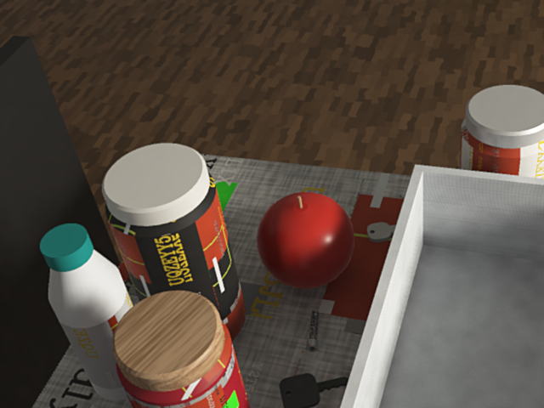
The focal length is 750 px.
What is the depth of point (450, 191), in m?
0.564
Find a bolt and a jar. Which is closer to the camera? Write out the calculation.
Bolt: pixel (313, 332), depth: about 55.6 cm
Jar: pixel (177, 354), depth: about 40.3 cm
Compare the depths: 40.3 < 55.6
Answer: jar
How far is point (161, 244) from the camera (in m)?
0.476
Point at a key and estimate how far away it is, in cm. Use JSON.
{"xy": [306, 389], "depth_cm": 52.5}
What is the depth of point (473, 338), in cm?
53.8
